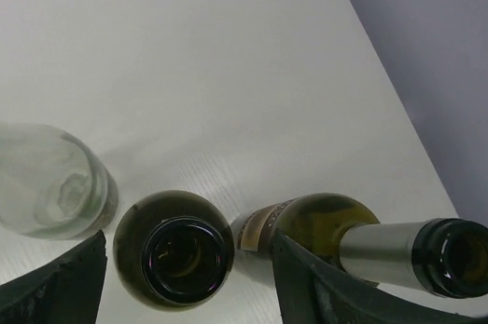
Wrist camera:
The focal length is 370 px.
Operator: How far ahead along the tool axis is the label from the TCP?
Robot: 78 millimetres
Operator: Should the jaws be shifted right to match up with the label? Reply YES or NO.
Robot: YES
Operator: Would lining up on the wine bottle located at (x=447, y=257) mean heading right? Reply YES or NO.
Robot: YES
